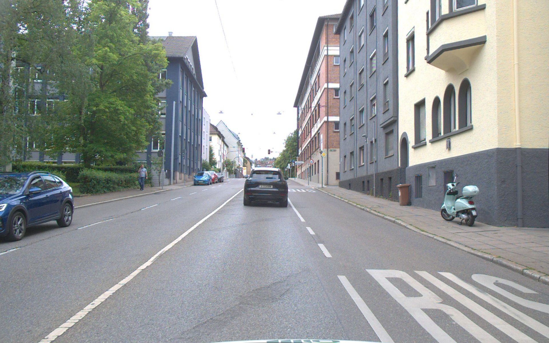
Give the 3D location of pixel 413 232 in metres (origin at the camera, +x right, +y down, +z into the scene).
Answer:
(3.74, 1.68, 12.82)

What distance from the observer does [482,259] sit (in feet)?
29.1

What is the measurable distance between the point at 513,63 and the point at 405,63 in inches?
361

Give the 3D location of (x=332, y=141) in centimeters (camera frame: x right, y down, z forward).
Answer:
(614, -301, 5327)

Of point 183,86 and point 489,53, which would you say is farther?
point 183,86

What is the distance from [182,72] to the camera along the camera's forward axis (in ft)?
183

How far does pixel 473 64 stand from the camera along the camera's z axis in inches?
584

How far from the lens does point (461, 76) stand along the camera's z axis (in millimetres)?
15638

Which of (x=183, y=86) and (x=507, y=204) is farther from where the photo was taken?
(x=183, y=86)

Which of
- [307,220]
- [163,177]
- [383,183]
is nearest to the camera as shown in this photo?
[307,220]

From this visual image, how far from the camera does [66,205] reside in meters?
13.0

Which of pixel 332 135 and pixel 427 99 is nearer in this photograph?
pixel 427 99

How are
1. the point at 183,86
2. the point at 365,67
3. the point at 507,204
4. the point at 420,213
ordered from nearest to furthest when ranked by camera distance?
the point at 507,204
the point at 420,213
the point at 365,67
the point at 183,86

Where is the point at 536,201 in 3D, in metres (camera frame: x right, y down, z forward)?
(7.22, 0.88, 12.94)

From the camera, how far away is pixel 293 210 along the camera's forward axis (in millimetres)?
19060

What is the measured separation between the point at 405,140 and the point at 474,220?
32.1 feet

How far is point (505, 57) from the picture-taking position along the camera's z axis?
1323 cm

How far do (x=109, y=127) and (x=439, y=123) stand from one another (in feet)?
79.4

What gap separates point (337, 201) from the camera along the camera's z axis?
25.5m

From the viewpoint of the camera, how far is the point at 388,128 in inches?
988

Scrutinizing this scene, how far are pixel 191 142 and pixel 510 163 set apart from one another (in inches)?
2053

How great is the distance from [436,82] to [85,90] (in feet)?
54.6

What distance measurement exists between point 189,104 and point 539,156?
51.2 m
